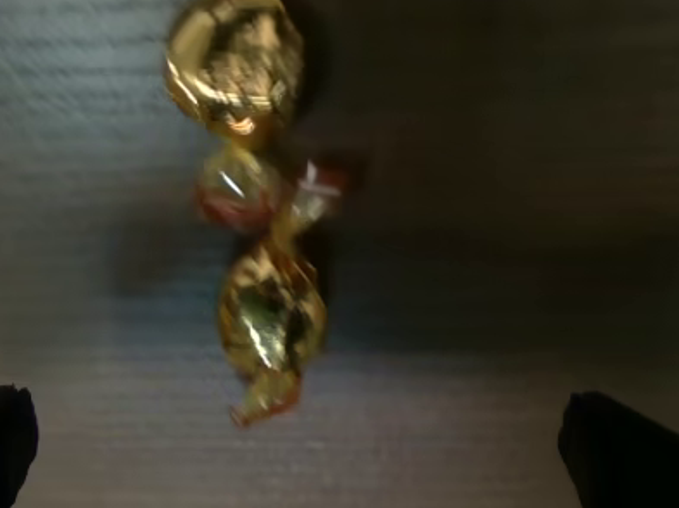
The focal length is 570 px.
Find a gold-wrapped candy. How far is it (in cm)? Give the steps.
Position in the image: (235, 42)
Edge pixels: (199, 122), (280, 0)
Size in pixels = √((280 - 199)² + (122 - 0)²) = 146 px
Real size ≈ 2.3 cm
Distance = focal length × real size / size in pixels = 570 × 2.3 / 146 = 9.0 cm
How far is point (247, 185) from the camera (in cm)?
9.8
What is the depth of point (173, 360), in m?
0.120
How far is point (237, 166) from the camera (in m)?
0.097
